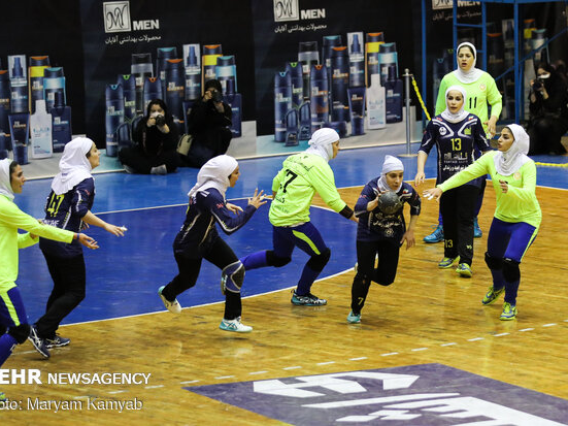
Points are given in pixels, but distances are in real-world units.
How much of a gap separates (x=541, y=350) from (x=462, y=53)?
7549 mm

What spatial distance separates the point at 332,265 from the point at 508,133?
4900 millimetres

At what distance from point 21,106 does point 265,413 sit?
20608 mm

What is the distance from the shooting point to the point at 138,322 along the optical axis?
17.9m

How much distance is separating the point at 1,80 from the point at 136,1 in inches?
116

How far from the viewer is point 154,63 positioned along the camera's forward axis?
3458 centimetres

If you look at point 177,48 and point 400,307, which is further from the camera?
point 177,48

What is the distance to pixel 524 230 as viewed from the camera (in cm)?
1726

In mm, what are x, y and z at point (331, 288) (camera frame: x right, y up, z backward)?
(480, -762, -19930)

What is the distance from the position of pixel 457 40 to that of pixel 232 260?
22.1 m

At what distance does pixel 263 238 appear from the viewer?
80.0 ft

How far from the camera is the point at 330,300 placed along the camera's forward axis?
19038 mm

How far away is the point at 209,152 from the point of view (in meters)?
34.5

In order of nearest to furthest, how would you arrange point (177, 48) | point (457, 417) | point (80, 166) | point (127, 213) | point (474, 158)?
point (457, 417) → point (80, 166) → point (474, 158) → point (127, 213) → point (177, 48)

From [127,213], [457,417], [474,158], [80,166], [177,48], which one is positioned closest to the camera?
[457,417]

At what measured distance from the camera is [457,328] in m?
17.0

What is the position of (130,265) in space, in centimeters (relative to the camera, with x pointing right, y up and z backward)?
(-173, -59, -2220)

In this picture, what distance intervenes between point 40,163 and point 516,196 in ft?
58.9

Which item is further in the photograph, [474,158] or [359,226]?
[474,158]

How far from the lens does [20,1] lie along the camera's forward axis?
32.7m

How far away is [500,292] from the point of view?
1812 centimetres

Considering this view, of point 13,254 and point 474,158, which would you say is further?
point 474,158

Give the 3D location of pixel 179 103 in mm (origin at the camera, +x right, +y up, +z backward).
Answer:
(-1861, 1953, -35187)
